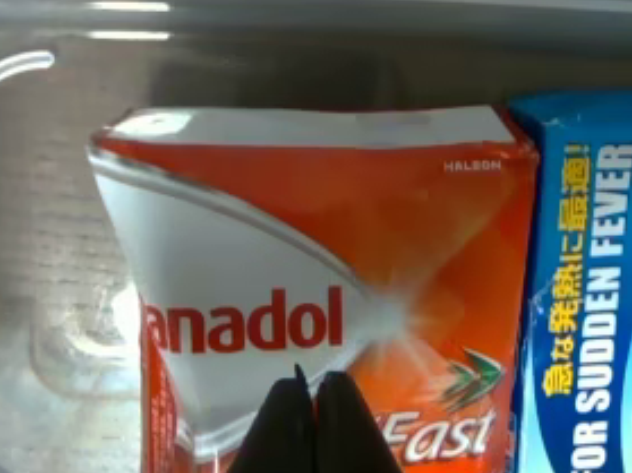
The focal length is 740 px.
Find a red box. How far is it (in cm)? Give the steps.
Pixel: (343, 259)
Edges: (141, 340), (515, 340)
Size in the image = 515 - 141 = 374 px
Real size ≈ 5.9 cm
Distance = focal length × real size / size in the image = 740 × 5.9 / 374 = 11.7 cm
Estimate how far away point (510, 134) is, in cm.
11.9
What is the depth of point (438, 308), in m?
0.114
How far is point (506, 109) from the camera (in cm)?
12.8
